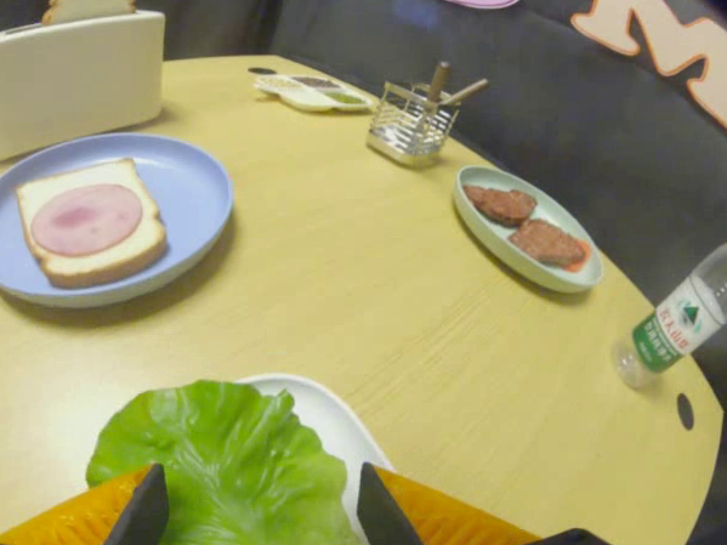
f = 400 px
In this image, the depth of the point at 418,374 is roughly 10.3 inches.
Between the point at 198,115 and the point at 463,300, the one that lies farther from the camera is the point at 198,115.
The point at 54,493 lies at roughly 4.8 inches from the camera.
